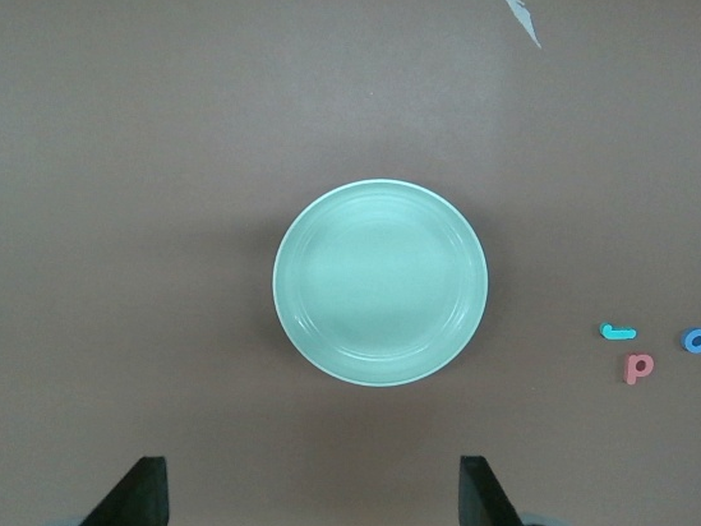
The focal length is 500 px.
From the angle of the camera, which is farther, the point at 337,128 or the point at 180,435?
the point at 180,435

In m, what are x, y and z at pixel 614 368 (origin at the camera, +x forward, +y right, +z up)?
(0.495, 0.267, -0.106)

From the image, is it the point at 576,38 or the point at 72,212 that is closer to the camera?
the point at 576,38

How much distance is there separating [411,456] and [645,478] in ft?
0.83

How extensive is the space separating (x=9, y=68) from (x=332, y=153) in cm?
30.2

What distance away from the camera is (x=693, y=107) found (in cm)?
44.1

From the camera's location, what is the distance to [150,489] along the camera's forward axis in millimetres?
134

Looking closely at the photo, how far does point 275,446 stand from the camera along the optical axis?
0.52 m

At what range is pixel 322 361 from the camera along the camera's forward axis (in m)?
0.48

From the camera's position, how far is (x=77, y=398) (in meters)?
0.52

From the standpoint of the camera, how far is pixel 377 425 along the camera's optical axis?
0.51 meters

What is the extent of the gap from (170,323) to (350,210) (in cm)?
21.5

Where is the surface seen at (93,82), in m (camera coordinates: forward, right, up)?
(0.448, -0.232, 0.163)

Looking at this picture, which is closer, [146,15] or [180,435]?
[146,15]

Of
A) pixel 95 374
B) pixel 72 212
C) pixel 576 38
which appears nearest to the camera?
pixel 576 38

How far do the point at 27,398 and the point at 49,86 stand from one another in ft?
1.05

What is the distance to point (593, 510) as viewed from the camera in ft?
1.74

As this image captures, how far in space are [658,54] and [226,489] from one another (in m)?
0.60

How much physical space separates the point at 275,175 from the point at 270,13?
0.453ft

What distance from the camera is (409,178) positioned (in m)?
0.46

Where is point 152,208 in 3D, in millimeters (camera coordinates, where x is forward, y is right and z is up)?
(471, -189, 52)

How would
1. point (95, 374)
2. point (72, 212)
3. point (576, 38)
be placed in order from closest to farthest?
point (576, 38), point (72, 212), point (95, 374)

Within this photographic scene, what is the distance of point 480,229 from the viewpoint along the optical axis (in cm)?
46.9
